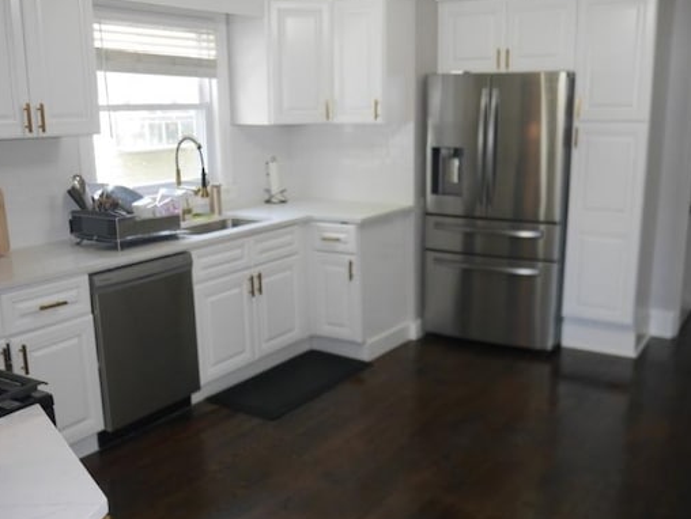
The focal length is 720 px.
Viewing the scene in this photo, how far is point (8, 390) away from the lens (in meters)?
1.69

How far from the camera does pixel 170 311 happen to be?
11.6 ft

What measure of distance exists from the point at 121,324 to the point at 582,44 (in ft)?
10.2

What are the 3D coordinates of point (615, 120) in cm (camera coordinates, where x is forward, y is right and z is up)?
(430, 163, 84)

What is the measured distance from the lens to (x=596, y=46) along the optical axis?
14.0ft

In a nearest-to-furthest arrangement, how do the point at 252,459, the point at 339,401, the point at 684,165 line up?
the point at 252,459, the point at 339,401, the point at 684,165

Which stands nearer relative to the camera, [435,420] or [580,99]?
[435,420]

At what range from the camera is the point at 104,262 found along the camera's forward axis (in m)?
3.24

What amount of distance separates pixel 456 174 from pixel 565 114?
77 centimetres

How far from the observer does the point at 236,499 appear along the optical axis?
2.97 metres

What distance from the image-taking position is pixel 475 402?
389 cm

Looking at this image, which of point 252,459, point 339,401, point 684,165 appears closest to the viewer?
point 252,459

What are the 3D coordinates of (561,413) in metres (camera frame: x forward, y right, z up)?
(3.73, 1.14, -0.81)

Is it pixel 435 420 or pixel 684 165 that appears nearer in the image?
pixel 435 420

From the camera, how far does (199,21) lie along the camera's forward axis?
444cm

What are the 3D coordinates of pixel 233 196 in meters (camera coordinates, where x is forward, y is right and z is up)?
(4.76, -0.74, 0.42)

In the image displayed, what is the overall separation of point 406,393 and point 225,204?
173 cm

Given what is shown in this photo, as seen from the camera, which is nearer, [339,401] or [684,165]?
[339,401]

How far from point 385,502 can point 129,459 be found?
1.21 metres

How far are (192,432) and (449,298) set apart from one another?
203 centimetres

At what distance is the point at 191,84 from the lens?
4.53 meters

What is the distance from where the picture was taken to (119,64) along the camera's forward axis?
13.1 feet

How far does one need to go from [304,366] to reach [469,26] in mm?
2443
